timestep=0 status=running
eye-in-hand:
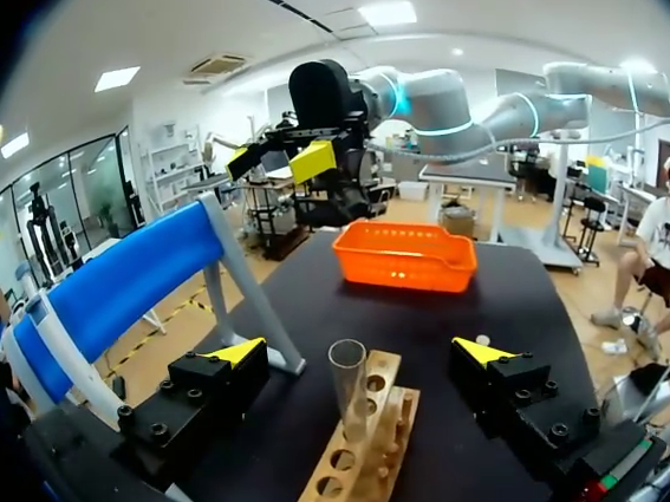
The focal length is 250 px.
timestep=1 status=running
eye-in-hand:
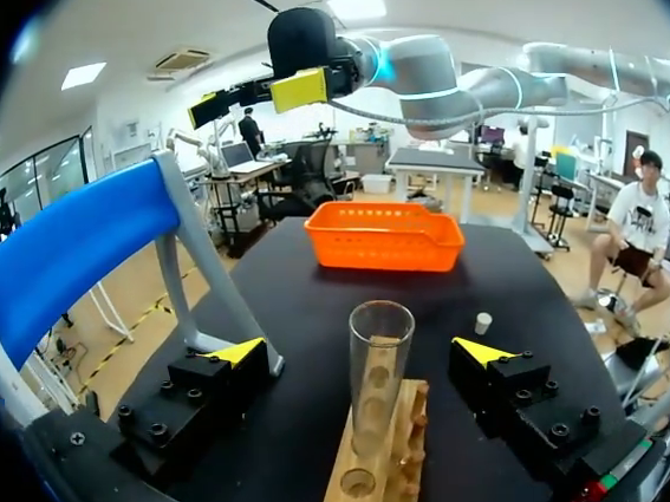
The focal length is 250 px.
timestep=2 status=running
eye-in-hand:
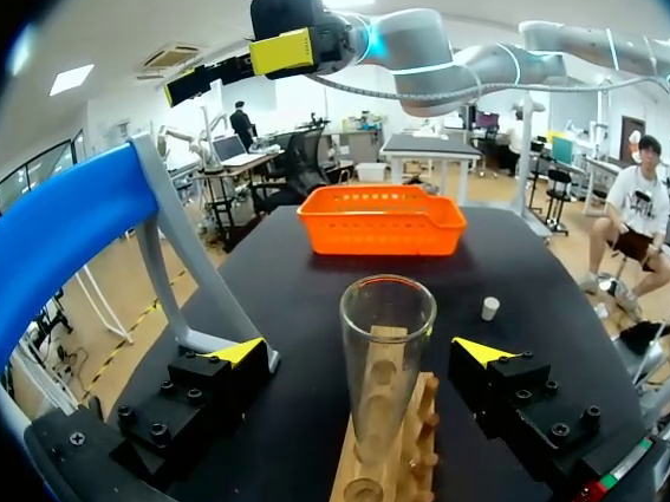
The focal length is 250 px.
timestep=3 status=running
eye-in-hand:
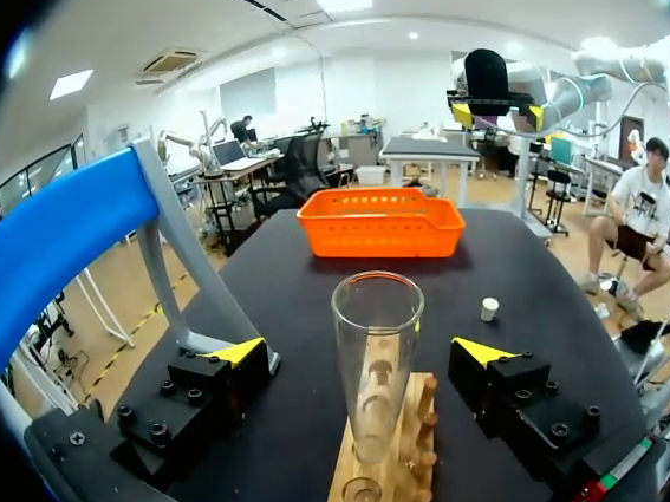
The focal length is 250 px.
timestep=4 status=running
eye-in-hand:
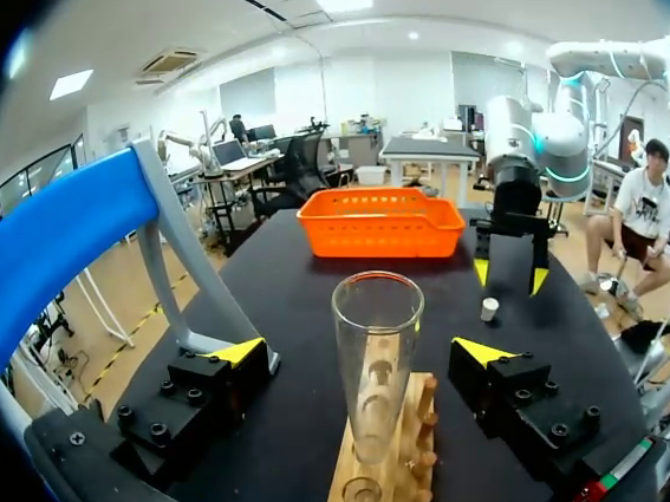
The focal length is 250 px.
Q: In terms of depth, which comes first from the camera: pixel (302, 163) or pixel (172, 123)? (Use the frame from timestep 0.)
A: pixel (302, 163)
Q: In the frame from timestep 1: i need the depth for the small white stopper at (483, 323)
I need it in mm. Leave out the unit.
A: 287
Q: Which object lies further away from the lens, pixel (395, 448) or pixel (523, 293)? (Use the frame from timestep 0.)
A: pixel (523, 293)
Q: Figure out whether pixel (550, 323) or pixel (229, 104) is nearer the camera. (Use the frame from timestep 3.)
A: pixel (550, 323)
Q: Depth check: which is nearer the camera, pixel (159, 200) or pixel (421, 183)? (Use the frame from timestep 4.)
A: pixel (159, 200)
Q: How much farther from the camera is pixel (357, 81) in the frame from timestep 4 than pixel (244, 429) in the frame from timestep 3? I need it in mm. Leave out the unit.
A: 3948
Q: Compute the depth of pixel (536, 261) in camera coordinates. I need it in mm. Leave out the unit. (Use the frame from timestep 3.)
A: 368
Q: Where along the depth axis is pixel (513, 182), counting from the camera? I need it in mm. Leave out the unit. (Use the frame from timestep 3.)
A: 3323
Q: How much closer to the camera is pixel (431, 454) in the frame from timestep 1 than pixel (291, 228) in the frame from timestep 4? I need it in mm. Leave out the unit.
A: 439
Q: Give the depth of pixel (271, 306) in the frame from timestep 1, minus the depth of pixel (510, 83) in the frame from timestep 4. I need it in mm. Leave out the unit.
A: -2948
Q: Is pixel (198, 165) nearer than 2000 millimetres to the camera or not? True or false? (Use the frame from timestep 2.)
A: false
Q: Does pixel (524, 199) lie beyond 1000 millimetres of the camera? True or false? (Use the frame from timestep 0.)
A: true
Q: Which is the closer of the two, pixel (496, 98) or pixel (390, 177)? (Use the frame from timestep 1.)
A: pixel (496, 98)
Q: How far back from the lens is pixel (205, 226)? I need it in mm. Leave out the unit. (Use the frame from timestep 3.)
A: 2655
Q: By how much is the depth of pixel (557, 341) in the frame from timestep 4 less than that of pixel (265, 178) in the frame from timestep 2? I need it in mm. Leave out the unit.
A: 2700
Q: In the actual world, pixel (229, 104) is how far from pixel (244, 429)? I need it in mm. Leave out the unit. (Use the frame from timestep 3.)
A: 6515
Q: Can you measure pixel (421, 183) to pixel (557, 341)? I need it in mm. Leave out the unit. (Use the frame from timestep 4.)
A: 2561
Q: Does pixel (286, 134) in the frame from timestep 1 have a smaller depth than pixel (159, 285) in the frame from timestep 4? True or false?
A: false
